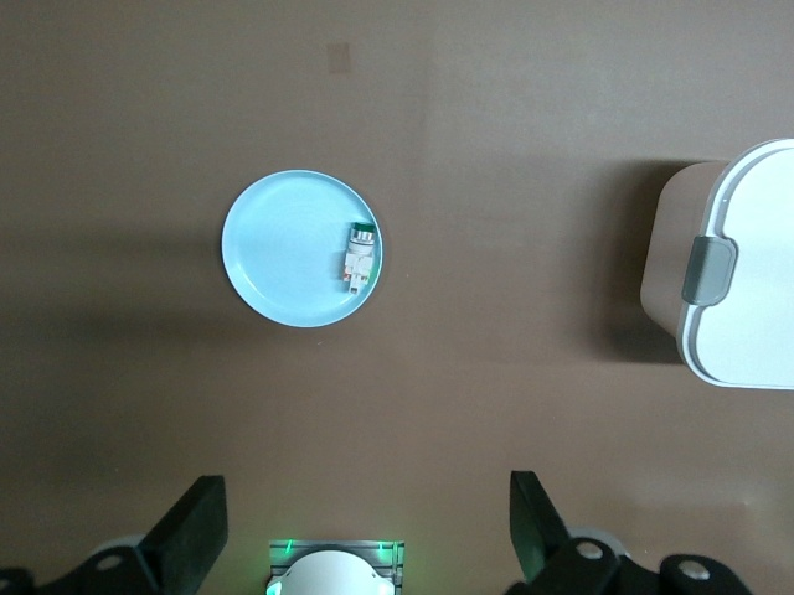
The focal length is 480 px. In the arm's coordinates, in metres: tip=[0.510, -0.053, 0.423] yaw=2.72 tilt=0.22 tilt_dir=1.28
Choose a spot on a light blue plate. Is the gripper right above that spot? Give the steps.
Light blue plate: at (287, 248)
Going straight down, the gripper lands at: (381, 248)
Gap right in the picture ≈ -0.111 m
Gap up in the picture ≈ 0.001 m
Picture right, in the arm's axes = (cos(yaw), sin(yaw)) = (cos(2.72), sin(2.72)) = (-0.912, 0.409)
Picture up, in the arm's axes = (-sin(yaw), cos(yaw)) = (-0.409, -0.912)
Move = gap right * picture right + gap up * picture up = -0.111 * (-0.912, 0.409) + 0.001 * (-0.409, -0.912) = (0.101, -0.046) m
Goal = tip + move = (0.510, -0.053) + (0.101, -0.046) = (0.611, -0.099) m
Length of the move = sqrt(0.101^2 + (-0.046)^2) = 0.111 m
Lined up (within 0.02 m)? 0.111 >= 0.02, so no
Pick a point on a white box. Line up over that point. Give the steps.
White box: at (744, 285)
Going straight down, the gripper lands at: (381, 248)
Gap right in the picture ≈ 0.339 m
Gap up in the picture ≈ -0.018 m
Picture right, in the arm's axes = (cos(yaw), sin(yaw)) = (cos(2.72), sin(2.72)) = (-0.912, 0.409)
Picture up, in the arm's axes = (-sin(yaw), cos(yaw)) = (-0.409, -0.912)
Move = gap right * picture right + gap up * picture up = 0.339 * (-0.912, 0.409) + (-0.018) * (-0.409, -0.912) = (-0.302, 0.155) m
Goal = tip + move = (0.510, -0.053) + (-0.302, 0.155) = (0.208, 0.102) m
Length of the move = sqrt((-0.302)^2 + 0.155^2) = 0.339 m
Already lined up (within 0.02 m)? 0.339 >= 0.02, so no
